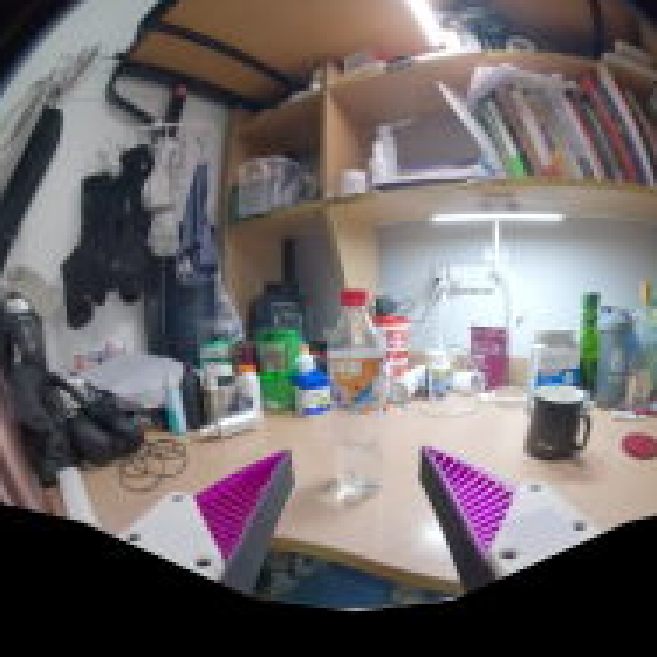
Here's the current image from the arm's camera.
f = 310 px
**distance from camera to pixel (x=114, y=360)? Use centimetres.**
Around 64.8 cm

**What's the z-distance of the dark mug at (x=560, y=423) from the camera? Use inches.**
Around 13.2 in

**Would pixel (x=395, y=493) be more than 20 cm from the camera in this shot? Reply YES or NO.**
YES

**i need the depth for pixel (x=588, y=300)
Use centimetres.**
Around 52.9 cm

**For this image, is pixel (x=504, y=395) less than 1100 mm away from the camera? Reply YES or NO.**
YES

